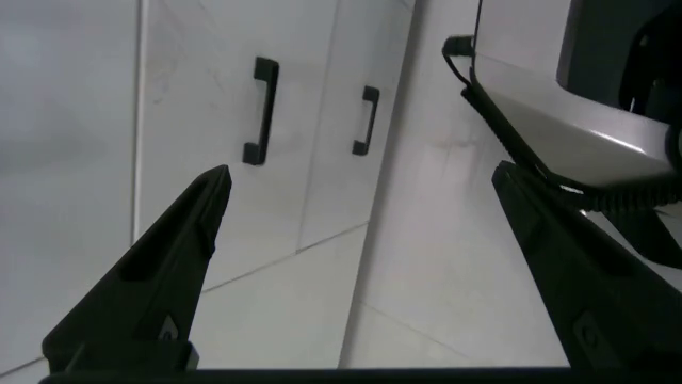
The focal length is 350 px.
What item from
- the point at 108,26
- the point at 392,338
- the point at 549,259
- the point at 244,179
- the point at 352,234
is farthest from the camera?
the point at 392,338

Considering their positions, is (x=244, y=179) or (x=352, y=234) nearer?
(x=244, y=179)

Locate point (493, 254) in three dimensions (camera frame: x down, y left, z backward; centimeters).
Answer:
(10.6, -28.3, -64.2)

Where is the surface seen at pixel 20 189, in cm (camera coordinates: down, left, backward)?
(-0.5, 19.6, -21.3)

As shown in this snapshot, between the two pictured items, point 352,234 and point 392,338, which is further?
point 392,338

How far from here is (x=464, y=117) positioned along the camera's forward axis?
2.105 ft

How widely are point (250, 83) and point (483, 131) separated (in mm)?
464

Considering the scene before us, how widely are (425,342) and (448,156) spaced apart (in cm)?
39.6

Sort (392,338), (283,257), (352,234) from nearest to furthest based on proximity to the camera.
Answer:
(283,257) < (352,234) < (392,338)

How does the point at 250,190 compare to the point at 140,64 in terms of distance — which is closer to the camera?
the point at 140,64

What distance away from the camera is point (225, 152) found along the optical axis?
0.319 m

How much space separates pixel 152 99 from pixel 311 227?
253 millimetres

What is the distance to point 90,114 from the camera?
0.229m

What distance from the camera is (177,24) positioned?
0.835 ft

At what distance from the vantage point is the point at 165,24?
248mm

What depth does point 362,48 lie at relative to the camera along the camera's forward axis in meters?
0.432

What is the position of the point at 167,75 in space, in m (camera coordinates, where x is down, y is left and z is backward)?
(-0.091, 0.129, -0.260)

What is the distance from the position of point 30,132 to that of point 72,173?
33mm

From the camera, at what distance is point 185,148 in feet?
0.948

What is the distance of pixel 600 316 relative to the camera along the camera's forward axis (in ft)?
0.260

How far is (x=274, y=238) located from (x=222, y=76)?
0.190 m

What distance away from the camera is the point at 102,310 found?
0.072 m

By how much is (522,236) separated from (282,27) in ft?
0.982
